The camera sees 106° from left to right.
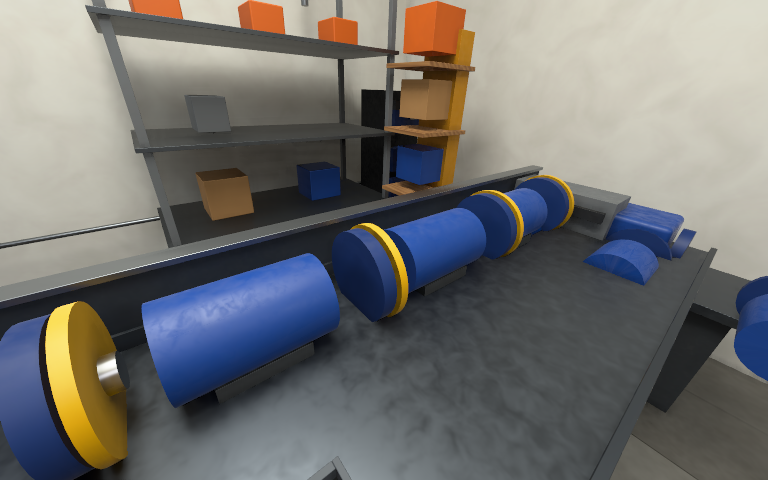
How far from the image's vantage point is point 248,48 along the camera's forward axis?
2.286 m

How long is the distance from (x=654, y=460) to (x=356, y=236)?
6.221 feet

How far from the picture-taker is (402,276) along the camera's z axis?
0.917 m

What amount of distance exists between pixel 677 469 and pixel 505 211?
5.060 feet

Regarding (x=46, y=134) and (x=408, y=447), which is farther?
(x=46, y=134)

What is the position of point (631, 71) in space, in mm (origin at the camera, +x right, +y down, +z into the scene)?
(1702, -1159, 2000)

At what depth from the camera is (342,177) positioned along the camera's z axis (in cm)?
330.9

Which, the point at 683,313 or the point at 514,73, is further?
the point at 514,73

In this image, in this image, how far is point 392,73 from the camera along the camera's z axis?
232.9cm

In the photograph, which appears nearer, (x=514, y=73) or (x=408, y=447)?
(x=408, y=447)

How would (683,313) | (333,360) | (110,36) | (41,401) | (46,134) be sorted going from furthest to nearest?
(46,134), (110,36), (683,313), (333,360), (41,401)

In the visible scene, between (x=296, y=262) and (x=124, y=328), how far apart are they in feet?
1.764

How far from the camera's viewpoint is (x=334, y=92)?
10.213 feet

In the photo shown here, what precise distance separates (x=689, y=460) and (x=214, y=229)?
304.2 centimetres

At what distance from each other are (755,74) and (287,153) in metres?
3.391

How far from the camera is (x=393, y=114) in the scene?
2.590 metres

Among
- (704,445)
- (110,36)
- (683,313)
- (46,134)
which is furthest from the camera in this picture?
(46,134)

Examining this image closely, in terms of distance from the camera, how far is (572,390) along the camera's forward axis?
2.628 feet

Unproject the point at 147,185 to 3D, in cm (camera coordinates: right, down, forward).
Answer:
(-197.2, -45.4, 242.4)

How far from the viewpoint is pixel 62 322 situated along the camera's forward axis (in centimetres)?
54.7

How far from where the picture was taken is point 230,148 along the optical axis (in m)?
2.701

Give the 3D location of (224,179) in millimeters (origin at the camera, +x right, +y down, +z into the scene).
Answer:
(-1147, -435, 2090)

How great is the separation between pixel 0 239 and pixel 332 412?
9.511ft
